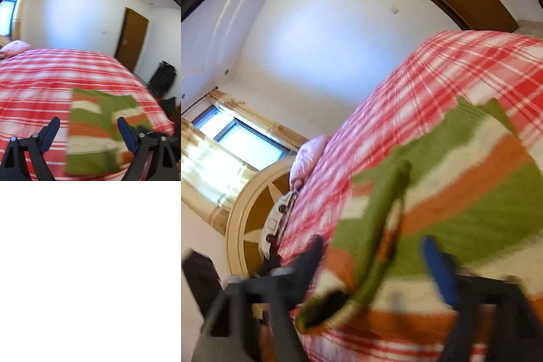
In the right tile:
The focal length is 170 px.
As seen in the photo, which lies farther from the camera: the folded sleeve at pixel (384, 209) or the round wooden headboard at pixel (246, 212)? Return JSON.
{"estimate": "round wooden headboard"}
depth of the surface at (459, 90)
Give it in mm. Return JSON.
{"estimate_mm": 230}
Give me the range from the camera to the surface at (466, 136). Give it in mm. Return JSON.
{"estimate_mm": 151}
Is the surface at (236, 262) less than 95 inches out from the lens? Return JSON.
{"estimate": true}
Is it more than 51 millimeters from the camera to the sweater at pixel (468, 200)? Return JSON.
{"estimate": true}
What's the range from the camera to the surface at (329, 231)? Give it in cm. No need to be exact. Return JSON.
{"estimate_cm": 39}
